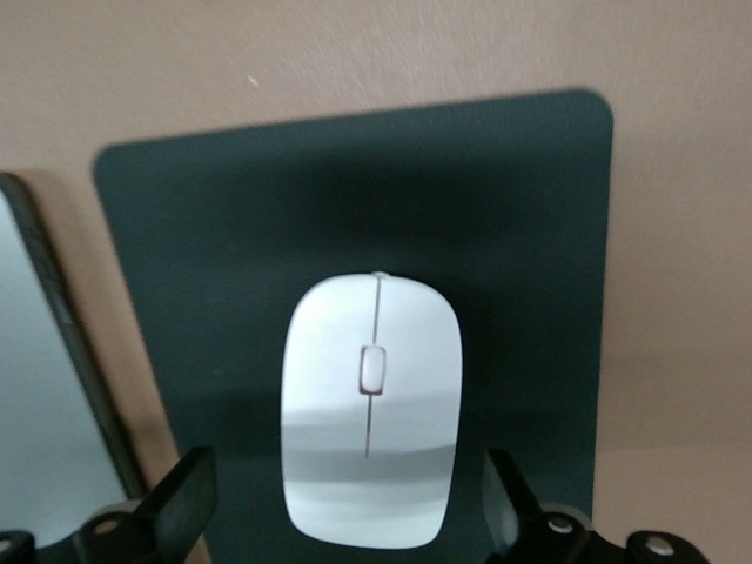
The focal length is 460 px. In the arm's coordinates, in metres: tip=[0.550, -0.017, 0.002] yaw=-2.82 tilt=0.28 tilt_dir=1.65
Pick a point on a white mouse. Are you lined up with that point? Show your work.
White mouse: at (373, 411)
Where the gripper would land: (351, 459)
Error right in the image: about 0.009 m
Error up in the image: about 0.023 m
Image right, in the arm's axes = (cos(yaw), sin(yaw)) = (cos(-2.82), sin(-2.82)) = (-0.949, -0.316)
Image up, in the arm's axes = (-sin(yaw), cos(yaw)) = (0.316, -0.949)
Move = error right * image right + error up * image up = 0.009 * (-0.949, -0.316) + 0.023 * (0.316, -0.949) = (-0.001, -0.025) m
Goal = tip + move = (0.550, -0.017) + (-0.001, -0.025) = (0.549, -0.042) m
Length of the move = sqrt((-0.001)^2 + (-0.025)^2) = 0.025 m
Lined up (within 0.02 m)? 0.025 >= 0.02, so no
